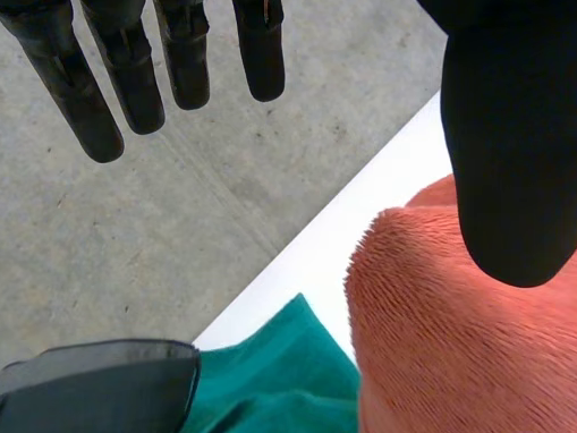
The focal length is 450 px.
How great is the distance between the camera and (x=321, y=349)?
374 mm

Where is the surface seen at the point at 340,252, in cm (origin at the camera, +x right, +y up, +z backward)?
(6.0, -4.2, -52.3)

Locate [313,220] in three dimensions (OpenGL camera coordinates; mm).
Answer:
(38, -7, -698)

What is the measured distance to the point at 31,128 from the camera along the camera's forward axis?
0.545m

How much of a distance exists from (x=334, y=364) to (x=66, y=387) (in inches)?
7.63

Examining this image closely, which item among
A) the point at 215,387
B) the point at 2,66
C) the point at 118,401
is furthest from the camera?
the point at 2,66

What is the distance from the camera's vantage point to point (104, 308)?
577mm

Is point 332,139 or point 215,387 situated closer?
point 215,387

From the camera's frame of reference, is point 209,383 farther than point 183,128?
No

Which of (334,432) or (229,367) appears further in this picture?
(229,367)

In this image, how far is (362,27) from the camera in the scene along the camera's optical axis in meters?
0.746

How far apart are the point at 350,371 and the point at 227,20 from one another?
53.1 centimetres

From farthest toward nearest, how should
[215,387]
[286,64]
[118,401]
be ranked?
[286,64]
[215,387]
[118,401]

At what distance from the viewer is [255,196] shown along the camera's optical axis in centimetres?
66.7

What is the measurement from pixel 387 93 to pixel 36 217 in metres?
0.569

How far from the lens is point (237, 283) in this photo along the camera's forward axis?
0.653m

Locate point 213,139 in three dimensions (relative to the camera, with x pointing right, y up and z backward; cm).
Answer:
(-10.8, 11.0, -64.2)

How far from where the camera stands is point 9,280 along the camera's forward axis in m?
0.532

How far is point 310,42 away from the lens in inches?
27.82

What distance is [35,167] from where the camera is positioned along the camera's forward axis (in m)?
0.546

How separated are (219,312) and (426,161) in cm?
35.1

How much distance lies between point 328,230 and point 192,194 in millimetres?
198

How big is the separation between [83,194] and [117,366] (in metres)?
0.375
